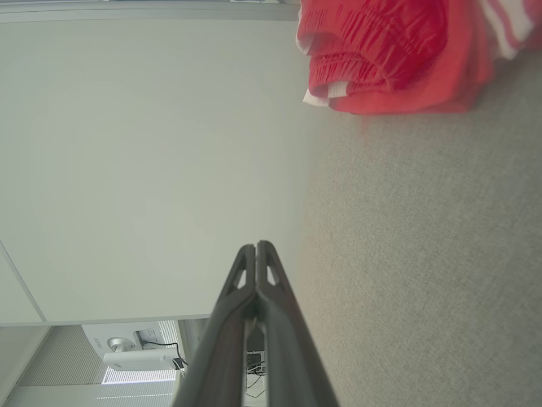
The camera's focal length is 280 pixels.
The scene depth at the point at (368,34) is 15.0cm.
From the point at (358,217) to the point at (303,37) it is 16.2cm.
From the lens, the point at (481,116) is about 14.9cm away.
From where the picture was taken, the point at (412,324) is about 20.6cm away.
The point at (389,30) lies at roughly 14.6cm from the camera.
From the lens, the point at (386,202) is about 23.0cm away.
